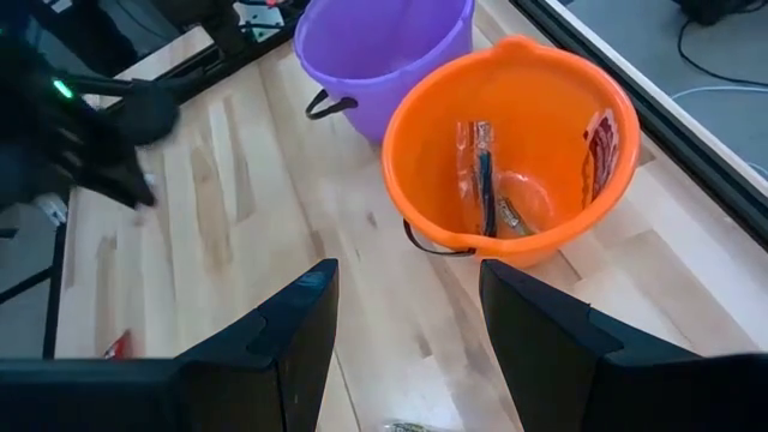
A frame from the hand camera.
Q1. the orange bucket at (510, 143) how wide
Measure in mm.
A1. It's about 165 mm across.

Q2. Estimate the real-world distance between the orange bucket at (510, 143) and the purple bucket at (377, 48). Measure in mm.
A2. Around 218 mm.

